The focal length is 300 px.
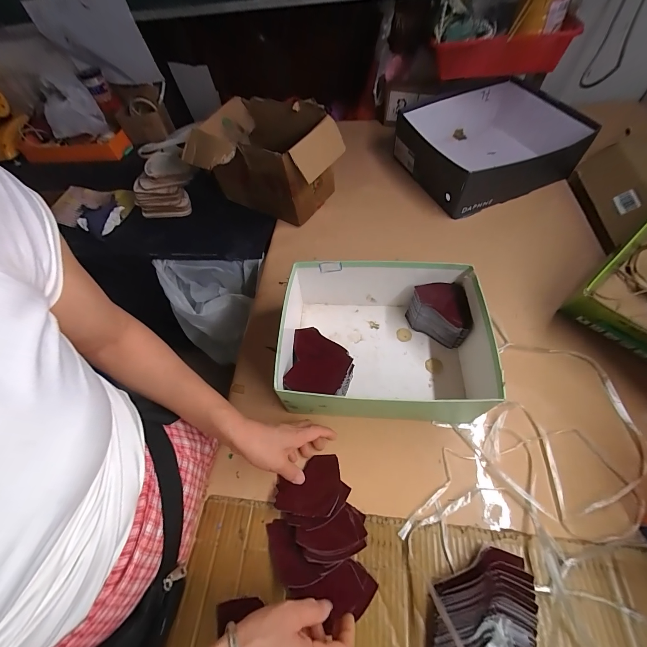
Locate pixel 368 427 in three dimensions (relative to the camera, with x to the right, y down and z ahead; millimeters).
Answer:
(71, 164, 475)

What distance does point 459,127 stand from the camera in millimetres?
900

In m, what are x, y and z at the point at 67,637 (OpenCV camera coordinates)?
(-0.219, 0.269, 0.256)

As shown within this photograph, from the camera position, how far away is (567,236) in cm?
66.0

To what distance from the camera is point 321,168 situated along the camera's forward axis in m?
0.59

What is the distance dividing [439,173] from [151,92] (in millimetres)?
971

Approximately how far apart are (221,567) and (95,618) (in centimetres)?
14.7

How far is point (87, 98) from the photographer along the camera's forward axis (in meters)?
0.95

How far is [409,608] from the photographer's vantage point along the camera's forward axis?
35.8 cm

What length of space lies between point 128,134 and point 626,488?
1497mm

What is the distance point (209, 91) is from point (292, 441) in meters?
1.25

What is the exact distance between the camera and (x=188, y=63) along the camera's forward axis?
0.99 meters

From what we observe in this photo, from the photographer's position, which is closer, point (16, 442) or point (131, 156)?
point (16, 442)

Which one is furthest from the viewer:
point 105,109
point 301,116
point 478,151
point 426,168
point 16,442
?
point 105,109

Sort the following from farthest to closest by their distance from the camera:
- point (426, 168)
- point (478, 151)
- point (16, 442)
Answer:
point (478, 151) → point (426, 168) → point (16, 442)

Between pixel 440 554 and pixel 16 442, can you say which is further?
pixel 440 554

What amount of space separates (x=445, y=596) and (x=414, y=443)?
0.569 feet

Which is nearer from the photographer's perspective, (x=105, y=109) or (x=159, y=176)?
(x=159, y=176)

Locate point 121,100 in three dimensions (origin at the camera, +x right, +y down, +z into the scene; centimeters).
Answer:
(-67.1, -74.2, 99.4)

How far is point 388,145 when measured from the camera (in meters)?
0.84

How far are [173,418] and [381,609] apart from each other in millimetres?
344

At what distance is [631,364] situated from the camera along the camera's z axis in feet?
1.68

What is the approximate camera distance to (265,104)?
0.68m
